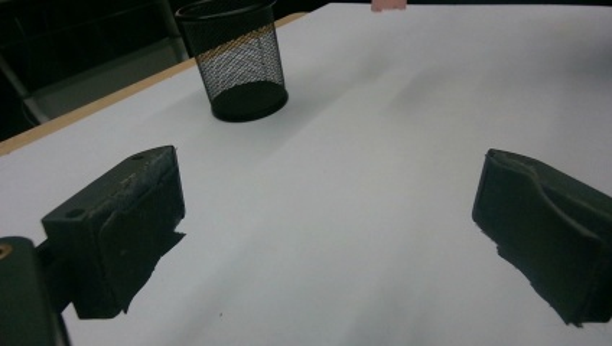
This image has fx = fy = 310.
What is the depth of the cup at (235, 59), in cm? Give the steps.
Actual size ≈ 7.6 cm
Edge pixels: (197, 64), (279, 54)
Size in pixels = √((279 - 197)² + (64 - 54)²) = 83 px
Depth = focal length · actual size / size in pixels = 310 · 7.6 / 83 = 28.4 cm
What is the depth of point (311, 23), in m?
0.559
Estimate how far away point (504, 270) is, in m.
0.155
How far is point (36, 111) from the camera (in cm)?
131.9
